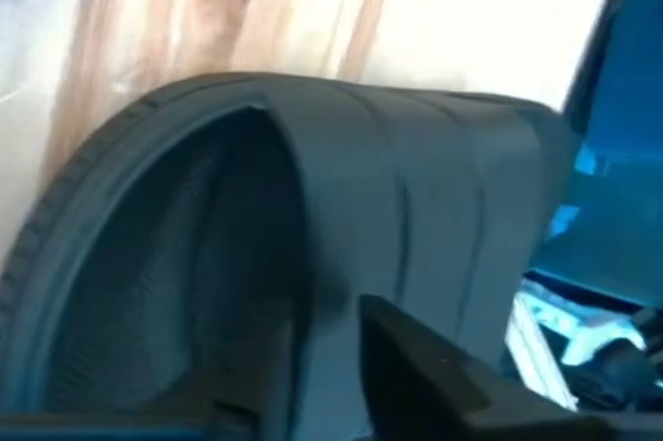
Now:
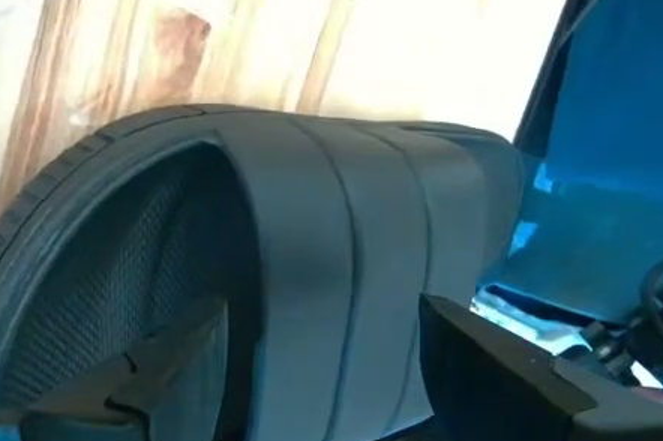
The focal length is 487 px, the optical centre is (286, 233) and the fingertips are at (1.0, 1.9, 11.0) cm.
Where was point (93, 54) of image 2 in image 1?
[136, 21]
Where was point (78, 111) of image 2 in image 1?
[122, 79]
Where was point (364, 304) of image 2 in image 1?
[409, 290]
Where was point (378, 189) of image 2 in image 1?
[427, 153]
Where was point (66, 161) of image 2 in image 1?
[114, 127]
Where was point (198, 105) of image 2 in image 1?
[241, 72]
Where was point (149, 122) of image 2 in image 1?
[195, 87]
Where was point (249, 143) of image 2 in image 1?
[297, 106]
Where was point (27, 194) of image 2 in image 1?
[79, 158]
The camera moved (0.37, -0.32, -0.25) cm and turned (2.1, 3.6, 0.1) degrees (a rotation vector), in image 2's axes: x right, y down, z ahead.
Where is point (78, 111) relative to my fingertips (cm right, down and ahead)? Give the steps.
Match in image 1: (122, 79)
Lens distortion: small
Corrected for the turn = (122, 79) rotated by (-2.1, -3.6, -0.1) degrees = (89, 95)
Parallax in y = 95 - 111 = -16 px
Pixels from centre = 95 - 233 = -138 px
Depth = (focal length * move down - pixels from centre * move ahead) / parallax = (487 * (-0.32) - (-138) * (-0.25)) / (-16) = (-155.84 - 34.5) / (-16) = -190.34 / (-16) = 11.9 cm
Right of the camera = (x - centre x) * depth / focal length = (78 - 286) * 11.9 / 487 = -5.1 cm
Down from the camera = (y - centre y) * depth / focal length = (111 - 233) * 11.9 / 487 = -3.0 cm
Offset = (right, down, depth) - fingertips = (-5.1, -3.0, 11.9) - (1.0, 1.9, 11.0) = (-6.1, -4.9, 0.9) cm
Would closing now pinch that exact spot? no
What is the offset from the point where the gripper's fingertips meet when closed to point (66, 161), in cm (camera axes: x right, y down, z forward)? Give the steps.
Match in image 1: (114, 127)
Lens distortion: small
Corrected for the turn = (114, 127) rotated by (-2.1, -3.6, -0.1) degrees = (80, 144)
Parallax in y = 144 - 161 = -17 px
Pixels from centre = 144 - 233 = -89 px
Depth = (focal length * move down - pixels from centre * move ahead) / parallax = (487 * (-0.32) - (-89) * (-0.25)) / (-17) = (-155.84 - 22.25) / (-17) = -178.09 / (-17) = 10.5 cm
Right of the camera = (x - centre x) * depth / focal length = (66 - 286) * 10.5 / 487 = -4.7 cm
Down from the camera = (y - centre y) * depth / focal length = (161 - 233) * 10.5 / 487 = -1.6 cm
Offset = (right, down, depth) - fingertips = (-4.7, -1.6, 10.5) - (1.0, 1.9, 11.0) = (-5.7, -3.5, -0.5) cm
Would closing now pinch that exact spot? no
